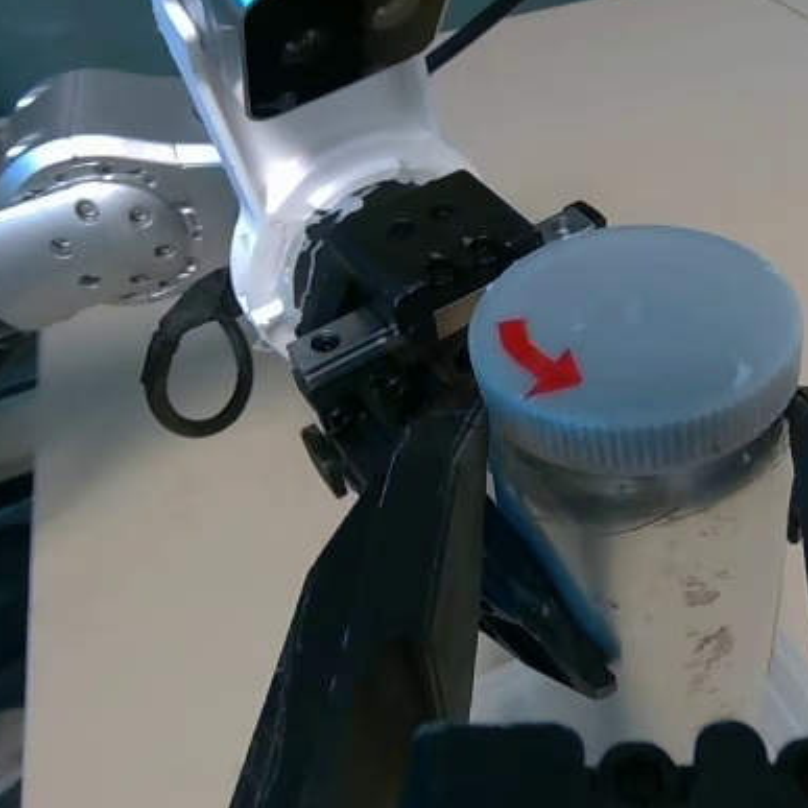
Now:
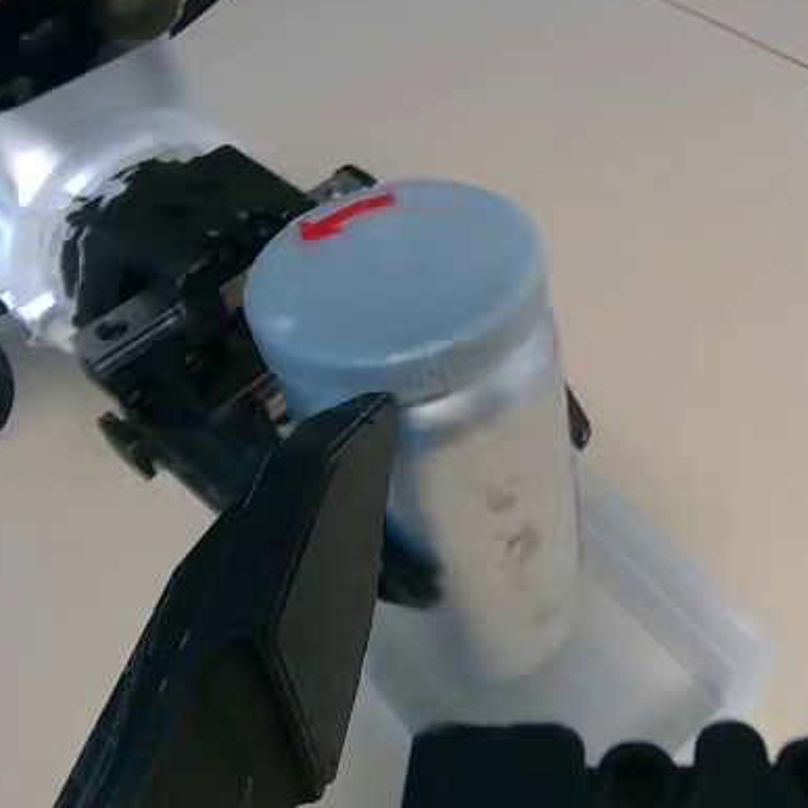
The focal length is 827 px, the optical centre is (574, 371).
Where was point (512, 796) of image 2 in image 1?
on the gripper
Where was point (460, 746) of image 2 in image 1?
on the gripper
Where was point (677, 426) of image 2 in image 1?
out of view
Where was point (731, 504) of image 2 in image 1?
out of view
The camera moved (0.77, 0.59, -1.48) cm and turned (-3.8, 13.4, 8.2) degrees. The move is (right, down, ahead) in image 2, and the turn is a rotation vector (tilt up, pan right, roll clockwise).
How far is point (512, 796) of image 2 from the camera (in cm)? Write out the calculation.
In image 1: it moves with the camera, so can't triangulate
Depth ≈ 5.8 cm
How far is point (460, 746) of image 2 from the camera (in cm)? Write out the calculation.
In image 1: it moves with the camera, so can't triangulate
Depth ≈ 6.1 cm
